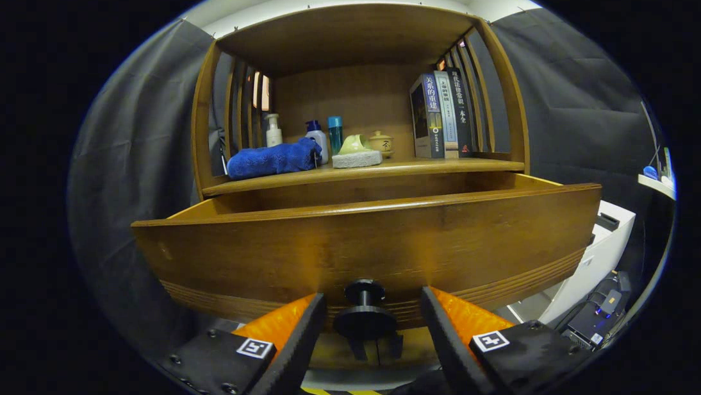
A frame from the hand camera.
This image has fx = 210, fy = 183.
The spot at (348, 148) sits 33.5 cm from the camera.
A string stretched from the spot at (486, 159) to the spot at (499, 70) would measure 20.7 cm.
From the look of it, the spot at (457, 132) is 40.5 cm from the camera.
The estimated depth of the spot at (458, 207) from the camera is 12.1 cm.
